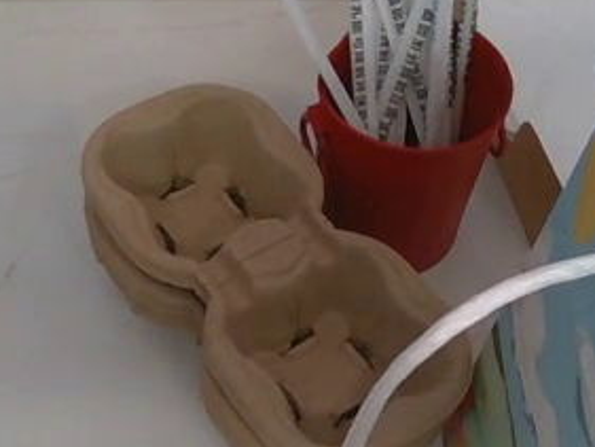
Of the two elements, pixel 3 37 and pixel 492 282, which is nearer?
pixel 492 282

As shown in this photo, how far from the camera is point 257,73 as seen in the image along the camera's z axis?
1.905 ft

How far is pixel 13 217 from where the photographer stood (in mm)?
502

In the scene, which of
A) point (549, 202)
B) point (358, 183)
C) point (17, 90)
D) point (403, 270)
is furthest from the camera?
point (17, 90)

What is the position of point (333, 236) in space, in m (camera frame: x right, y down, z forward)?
(0.017, 0.007, 0.398)

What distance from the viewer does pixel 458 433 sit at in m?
0.391

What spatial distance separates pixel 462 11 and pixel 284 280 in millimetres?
169

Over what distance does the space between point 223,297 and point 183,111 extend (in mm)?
109

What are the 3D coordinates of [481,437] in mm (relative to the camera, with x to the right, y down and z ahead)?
(80, 93, 356)

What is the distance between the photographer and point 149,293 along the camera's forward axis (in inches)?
15.67

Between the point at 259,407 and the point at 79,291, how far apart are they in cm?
17.8

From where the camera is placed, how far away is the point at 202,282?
1.222ft

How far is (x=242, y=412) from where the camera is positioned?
345 mm

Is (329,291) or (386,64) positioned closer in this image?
(329,291)

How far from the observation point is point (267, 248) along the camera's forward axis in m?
0.383

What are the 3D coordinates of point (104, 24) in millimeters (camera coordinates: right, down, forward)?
(-135, -138, 601)

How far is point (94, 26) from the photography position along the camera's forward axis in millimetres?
599

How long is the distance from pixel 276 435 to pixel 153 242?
10.7 centimetres

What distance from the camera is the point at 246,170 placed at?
44.4 cm

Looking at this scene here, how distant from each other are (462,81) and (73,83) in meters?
0.261

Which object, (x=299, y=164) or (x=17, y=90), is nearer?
(x=299, y=164)

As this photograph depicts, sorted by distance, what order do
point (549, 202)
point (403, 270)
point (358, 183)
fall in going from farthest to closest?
point (549, 202) > point (358, 183) > point (403, 270)

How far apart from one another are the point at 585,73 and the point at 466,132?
11.3 centimetres
